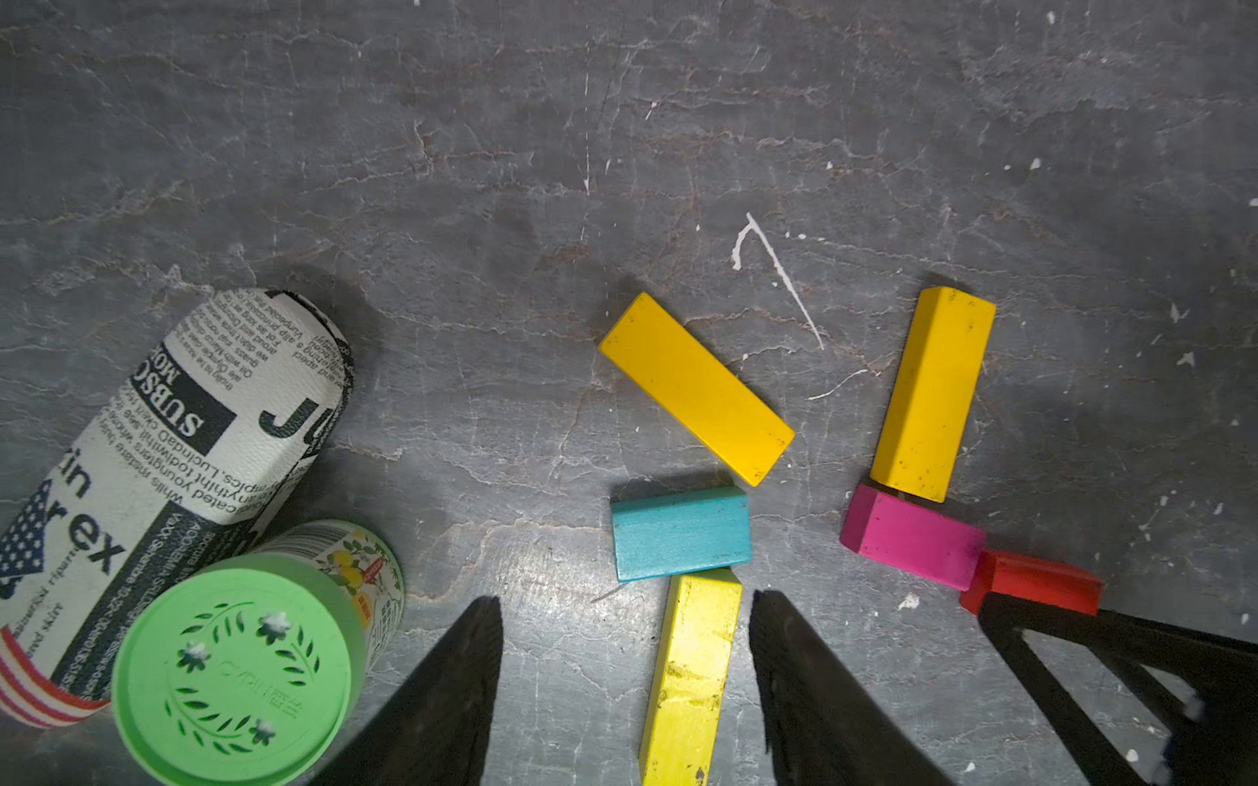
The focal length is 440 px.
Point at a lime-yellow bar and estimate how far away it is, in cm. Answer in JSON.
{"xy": [696, 673], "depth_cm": 19.5}
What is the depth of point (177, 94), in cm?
17.8
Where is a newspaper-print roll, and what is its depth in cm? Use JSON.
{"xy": [171, 463], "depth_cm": 14.5}
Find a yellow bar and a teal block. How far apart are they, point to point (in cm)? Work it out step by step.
Yellow bar: pixel (696, 388), depth ≈ 19.2 cm
Teal block: pixel (679, 535), depth ≈ 19.2 cm
Difference in the image plane ≈ 6.1 cm
Depth difference = 19.2 - 19.2 = 0.0 cm
Total distance = √(difference in the image plane² + depth difference²) = √(6.1² + 0.0²) = 6.1 cm
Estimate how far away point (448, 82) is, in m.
0.190
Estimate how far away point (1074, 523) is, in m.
0.230
